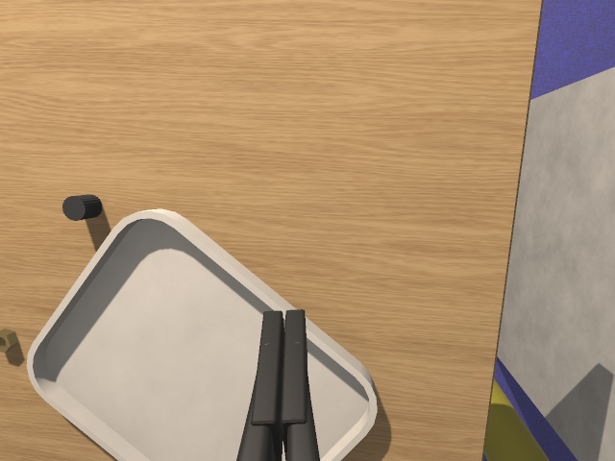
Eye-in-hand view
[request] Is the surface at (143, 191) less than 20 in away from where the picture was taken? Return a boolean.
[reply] True
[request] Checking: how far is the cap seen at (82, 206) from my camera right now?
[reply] Looks like 281 mm.
